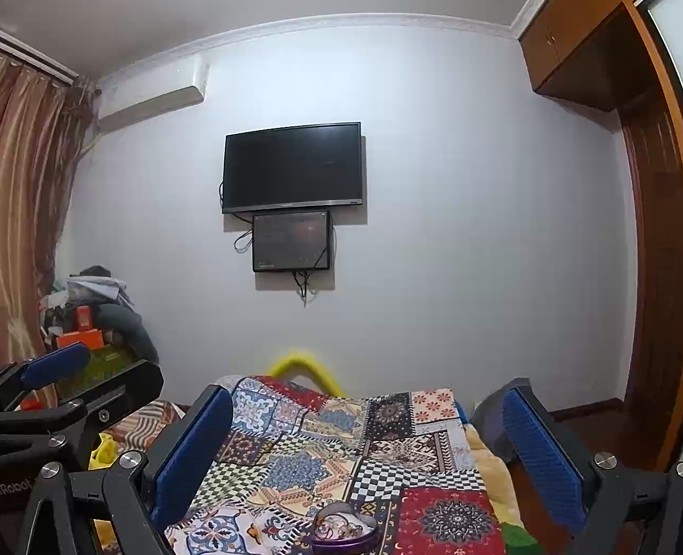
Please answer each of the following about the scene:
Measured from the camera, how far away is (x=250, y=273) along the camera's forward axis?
1.70 metres

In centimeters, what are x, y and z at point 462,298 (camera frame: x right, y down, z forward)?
(61.8, 10.3, 161.8)

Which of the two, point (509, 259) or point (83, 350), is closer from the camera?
point (83, 350)

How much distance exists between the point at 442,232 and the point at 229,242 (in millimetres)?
1116

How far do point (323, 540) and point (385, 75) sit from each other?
78.75 inches

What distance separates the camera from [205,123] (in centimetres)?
170.9

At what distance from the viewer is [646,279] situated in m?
1.34

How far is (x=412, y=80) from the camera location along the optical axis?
1.61m

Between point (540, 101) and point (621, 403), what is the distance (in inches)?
79.89

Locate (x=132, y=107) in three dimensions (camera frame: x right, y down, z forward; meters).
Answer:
(-1.382, -1.130, 1.636)

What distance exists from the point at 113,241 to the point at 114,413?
2.20 m

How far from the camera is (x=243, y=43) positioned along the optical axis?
1.68 m

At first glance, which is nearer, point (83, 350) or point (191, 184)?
point (83, 350)

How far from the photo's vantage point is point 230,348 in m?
1.72

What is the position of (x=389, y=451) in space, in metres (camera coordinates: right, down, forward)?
(0.119, 0.443, 0.752)

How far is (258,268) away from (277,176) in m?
0.48

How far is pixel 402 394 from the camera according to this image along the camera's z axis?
3.303ft

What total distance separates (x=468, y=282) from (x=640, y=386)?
1.35 meters

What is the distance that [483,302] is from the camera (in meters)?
1.61

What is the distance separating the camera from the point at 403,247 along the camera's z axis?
1637 mm
